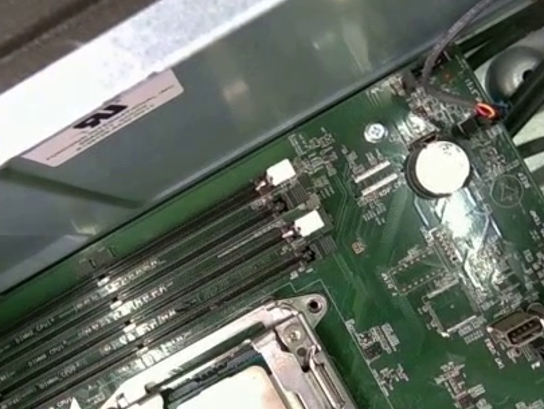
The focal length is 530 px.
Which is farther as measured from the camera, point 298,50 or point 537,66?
point 537,66

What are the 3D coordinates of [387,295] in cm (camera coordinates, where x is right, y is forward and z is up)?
(4.4, 20.5, -3.5)

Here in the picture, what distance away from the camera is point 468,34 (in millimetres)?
221

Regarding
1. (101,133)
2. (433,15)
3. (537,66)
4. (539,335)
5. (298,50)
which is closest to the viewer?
(101,133)

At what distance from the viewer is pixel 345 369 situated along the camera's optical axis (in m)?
0.203

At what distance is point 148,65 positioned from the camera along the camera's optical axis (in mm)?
58

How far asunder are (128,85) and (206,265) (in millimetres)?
149

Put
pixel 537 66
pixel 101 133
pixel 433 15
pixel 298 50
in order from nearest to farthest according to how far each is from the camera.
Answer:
pixel 101 133, pixel 298 50, pixel 433 15, pixel 537 66

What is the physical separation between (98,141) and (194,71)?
0.081ft

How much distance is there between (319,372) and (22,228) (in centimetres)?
11.7

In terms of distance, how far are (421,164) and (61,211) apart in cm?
12.9

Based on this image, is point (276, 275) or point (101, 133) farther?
point (276, 275)

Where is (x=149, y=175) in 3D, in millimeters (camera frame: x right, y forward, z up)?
(-37, 160, 9)

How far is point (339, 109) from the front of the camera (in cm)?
20.8

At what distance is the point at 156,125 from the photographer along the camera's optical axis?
0.116 metres

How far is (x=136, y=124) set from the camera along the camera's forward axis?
0.108 meters

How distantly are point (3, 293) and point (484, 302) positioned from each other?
0.612 feet

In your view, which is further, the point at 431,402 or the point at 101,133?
the point at 431,402

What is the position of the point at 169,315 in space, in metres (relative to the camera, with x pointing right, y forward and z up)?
(-0.039, 0.201, -0.043)

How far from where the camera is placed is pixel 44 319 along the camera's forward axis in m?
0.202

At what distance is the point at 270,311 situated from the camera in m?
0.201

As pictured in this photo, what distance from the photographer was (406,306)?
20.5 cm

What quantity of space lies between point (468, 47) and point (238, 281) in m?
0.133
